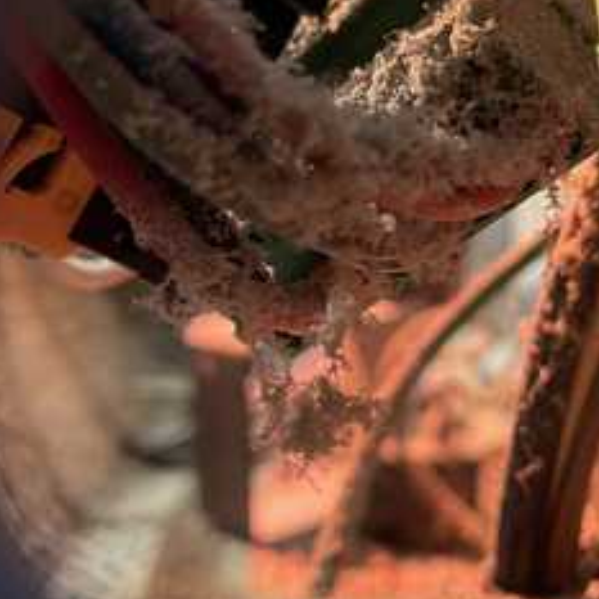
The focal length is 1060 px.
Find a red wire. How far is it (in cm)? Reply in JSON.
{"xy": [78, 119], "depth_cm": 8.6}
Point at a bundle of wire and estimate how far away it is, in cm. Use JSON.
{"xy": [248, 137], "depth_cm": 7.9}
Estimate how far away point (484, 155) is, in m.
0.089
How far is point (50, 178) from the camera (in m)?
0.106
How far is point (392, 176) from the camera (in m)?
0.083
